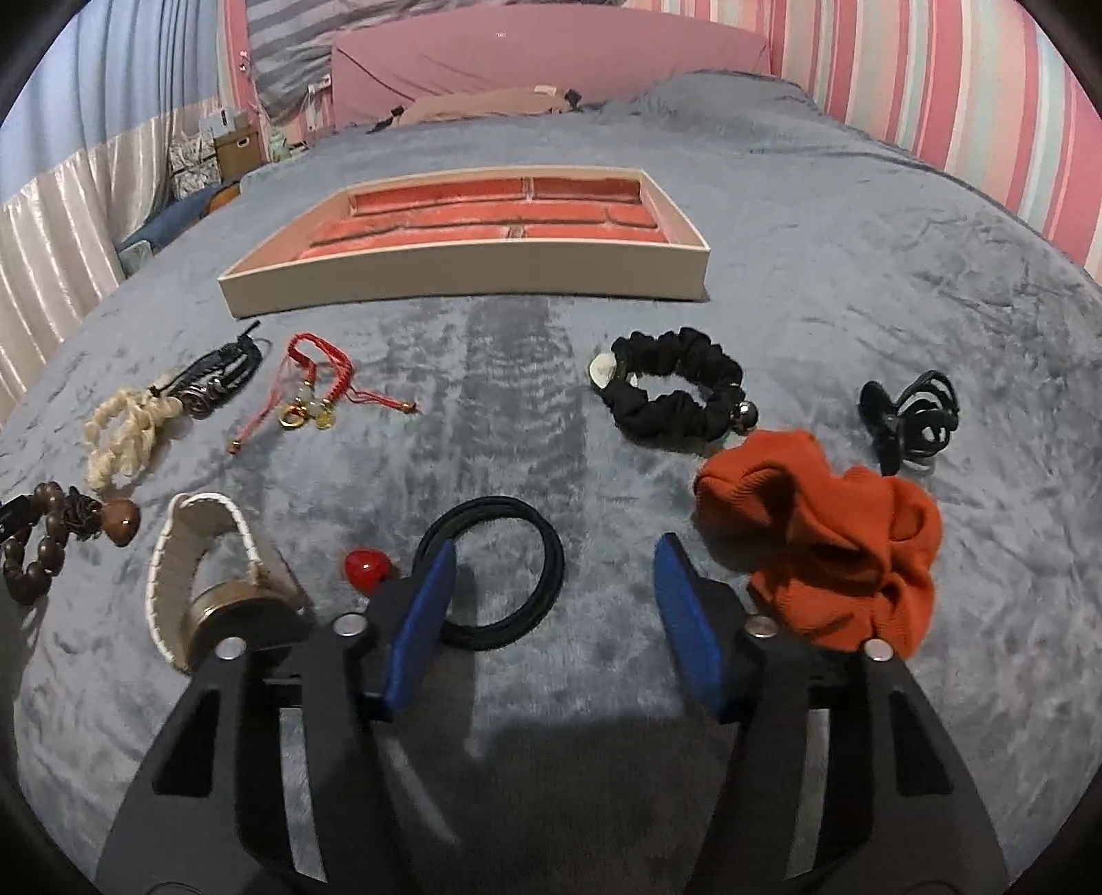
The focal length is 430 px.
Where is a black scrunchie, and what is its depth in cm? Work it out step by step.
Pixel: (687, 352)
Opposite edges: (611, 380), (741, 385)
Size in pixels = √((741 − 611)² + (385 − 380)²) = 130 px
Actual size ≈ 5.5 cm
Depth = focal length × actual size ÷ size in pixels = 430 × 5.5 ÷ 130 = 18.2 cm
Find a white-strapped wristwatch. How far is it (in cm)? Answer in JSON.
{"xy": [242, 597], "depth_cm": 8.9}
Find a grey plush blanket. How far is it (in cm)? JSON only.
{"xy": [552, 763], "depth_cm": 8.9}
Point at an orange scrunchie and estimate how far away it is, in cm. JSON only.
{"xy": [847, 579], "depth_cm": 8.2}
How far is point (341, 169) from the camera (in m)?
0.65
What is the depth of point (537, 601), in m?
0.12
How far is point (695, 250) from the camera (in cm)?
21.5
